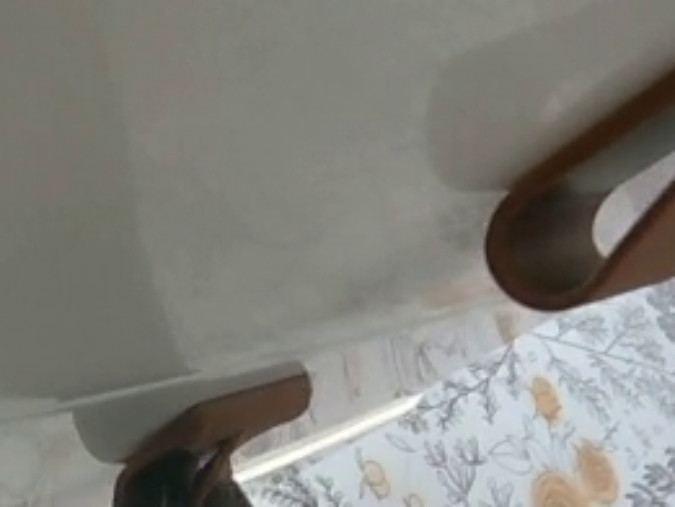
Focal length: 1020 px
**Which object lies further away from the lens, the surface at (647, 371) or the surface at (523, 433)?**
The more distant is the surface at (647, 371).

**From the camera, how far is the surface at (464, 500)?**
That's 0.376 metres.

**Camera distance of the surface at (223, 448)?**
The camera is 0.130 metres from the surface at (223, 448).

**Say which is more distant from the camera: the surface at (262, 420) or the surface at (301, 247).**
The surface at (262, 420) is the more distant one.

